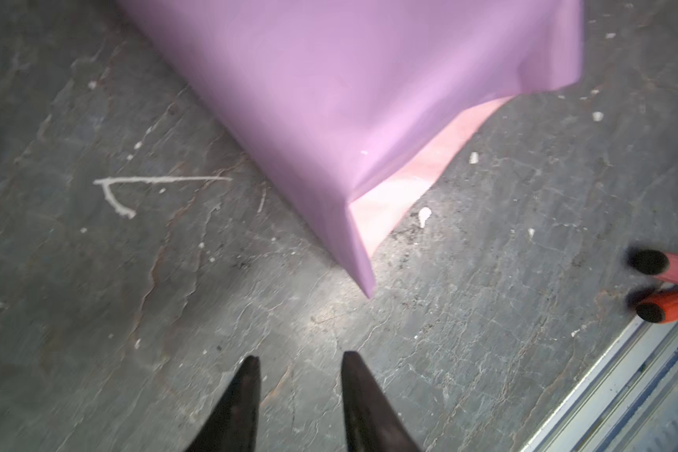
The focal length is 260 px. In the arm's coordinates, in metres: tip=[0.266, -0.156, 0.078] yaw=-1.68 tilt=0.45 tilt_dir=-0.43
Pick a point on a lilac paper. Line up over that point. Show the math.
Lilac paper: pixel (332, 84)
Spot straight below the gripper: (281, 306)
Offset right in the image ≈ 0.008 m
Offset up in the image ≈ 0.091 m
Image right, in the arm's axes = (cos(yaw), sin(yaw)) = (cos(-1.68), sin(-1.68)) = (-0.109, -0.994)
Image up, in the arm's axes = (-sin(yaw), cos(yaw)) = (0.994, -0.109)
Move = offset right × image right + offset up × image up = 0.008 × (-0.109, -0.994) + 0.091 × (0.994, -0.109) = (0.090, -0.018) m
Target = tip + move = (0.266, -0.156) + (0.090, -0.018) = (0.356, -0.174) m
Distance to move = √(0.090² + (-0.018)²) = 0.092 m
Lined up before the move (within 0.02 m)? 0.092 ≥ 0.02, so no
